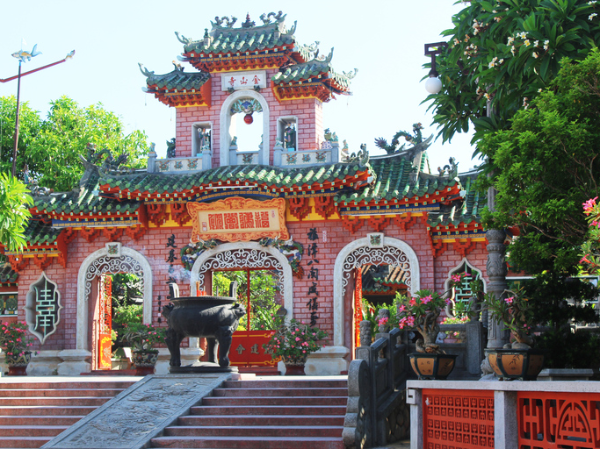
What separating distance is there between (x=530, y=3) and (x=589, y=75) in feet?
4.18

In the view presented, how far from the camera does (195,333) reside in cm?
1147

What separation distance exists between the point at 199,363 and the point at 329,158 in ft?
16.7

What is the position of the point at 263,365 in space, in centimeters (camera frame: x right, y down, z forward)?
(-73, 278, 1559)

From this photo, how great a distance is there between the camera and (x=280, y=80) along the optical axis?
15348 millimetres

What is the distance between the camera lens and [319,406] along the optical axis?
10.2m

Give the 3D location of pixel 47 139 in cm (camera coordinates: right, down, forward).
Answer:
(-773, -260, 2418)

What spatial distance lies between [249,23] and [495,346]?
33.6 feet

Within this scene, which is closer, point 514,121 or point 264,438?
point 514,121

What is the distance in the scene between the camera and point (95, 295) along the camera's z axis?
15.8 m

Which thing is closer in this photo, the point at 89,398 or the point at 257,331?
the point at 89,398

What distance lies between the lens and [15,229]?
1036 centimetres

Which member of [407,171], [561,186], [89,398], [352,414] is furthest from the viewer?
[407,171]

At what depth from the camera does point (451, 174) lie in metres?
13.9

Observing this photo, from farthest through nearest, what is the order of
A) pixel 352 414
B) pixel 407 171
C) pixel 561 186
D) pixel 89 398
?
pixel 407 171 → pixel 89 398 → pixel 352 414 → pixel 561 186

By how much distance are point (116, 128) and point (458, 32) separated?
1964 cm

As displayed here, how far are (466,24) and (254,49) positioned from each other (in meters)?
7.64

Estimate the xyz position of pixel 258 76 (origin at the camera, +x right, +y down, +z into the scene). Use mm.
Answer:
(-821, -2943, 15741)

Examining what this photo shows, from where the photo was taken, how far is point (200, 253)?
15.3 meters

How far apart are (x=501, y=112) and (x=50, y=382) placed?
302 inches

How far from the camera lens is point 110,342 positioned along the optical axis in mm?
16622

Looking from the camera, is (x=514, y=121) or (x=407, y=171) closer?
(x=514, y=121)

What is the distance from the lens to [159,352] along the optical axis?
15.1 metres
